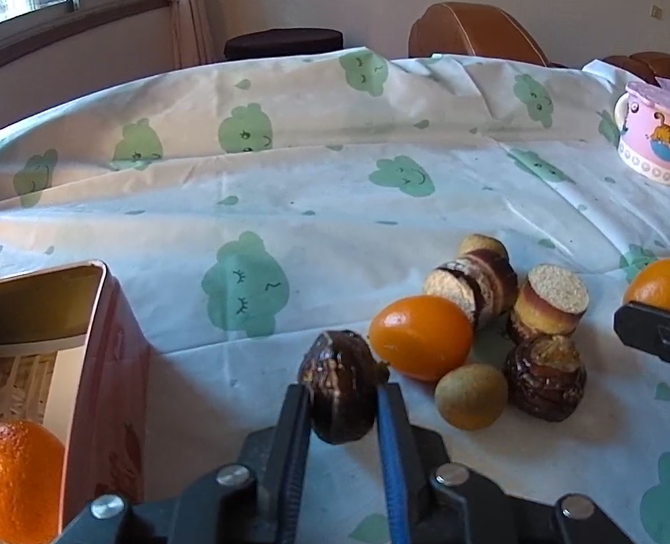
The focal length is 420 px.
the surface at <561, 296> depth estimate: 0.16 m.
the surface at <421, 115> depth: 0.34 m.
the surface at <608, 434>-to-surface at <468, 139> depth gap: 0.21 m.
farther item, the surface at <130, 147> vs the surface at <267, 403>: The surface at <130, 147>.
